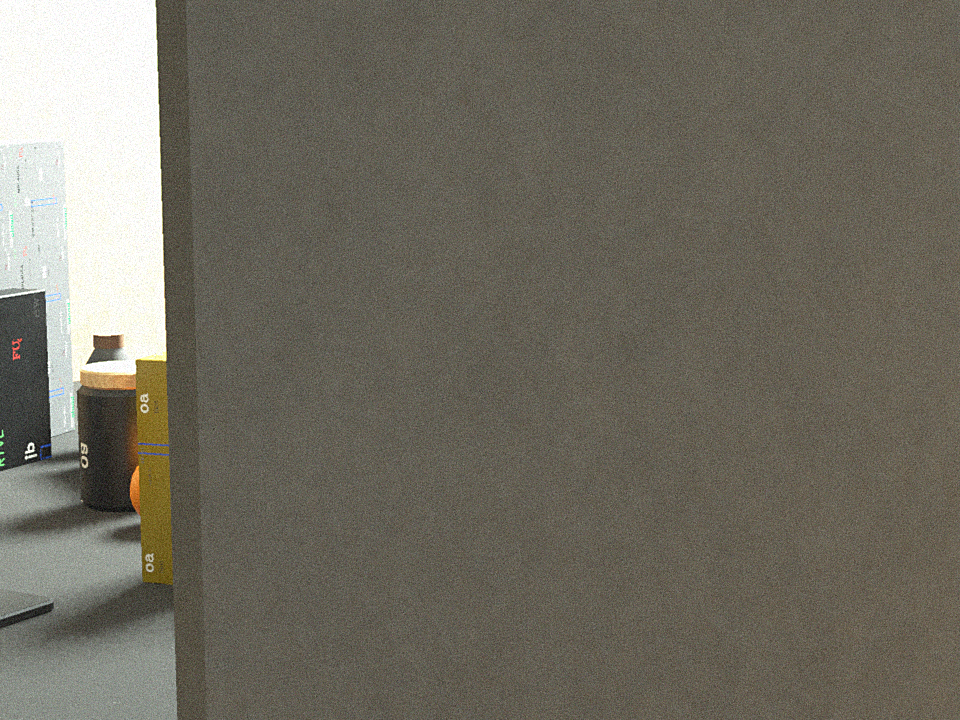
Range to the spot at pixel (x=22, y=203), in m? -> 2.08
If I'm looking through this camera, how far away is the spot at pixel (x=80, y=281), in m? -> 2.52
What depth does the camera see the spot at pixel (x=473, y=673) at, in m? -> 1.15
More than 2 m between the camera and the spot at pixel (x=67, y=660)? -> no
